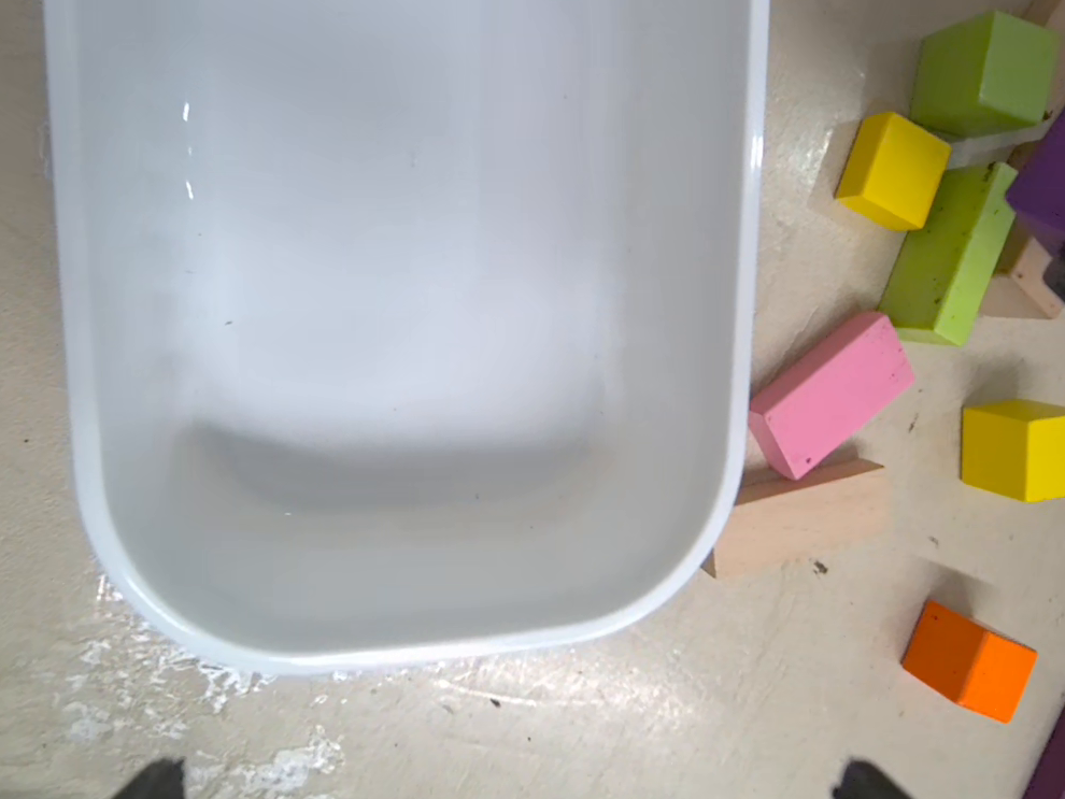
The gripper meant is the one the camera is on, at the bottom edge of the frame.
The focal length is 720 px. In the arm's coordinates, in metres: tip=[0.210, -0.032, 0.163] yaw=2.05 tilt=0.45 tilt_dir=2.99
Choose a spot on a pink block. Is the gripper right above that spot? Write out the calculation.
Pink block: at (827, 394)
Spot straight below the gripper: (390, 500)
Error right in the image ≈ 0.153 m
Error up in the image ≈ 0.028 m
Image right, in the arm's axes = (cos(yaw), sin(yaw)) = (cos(2.05), sin(2.05)) = (-0.461, 0.887)
Image up, in the arm's axes = (-sin(yaw), cos(yaw)) = (-0.887, -0.461)
Move = error right × image right + error up × image up = 0.153 × (-0.461, 0.887) + 0.028 × (-0.887, -0.461) = (-0.095, 0.123) m
New position = tip + move = (0.210, -0.032) + (-0.095, 0.123) = (0.115, 0.091) m
Distance to move = √((-0.095)² + 0.123²) = 0.155 m
Lined up (within 0.02 m)? 0.155 ≥ 0.02, so no
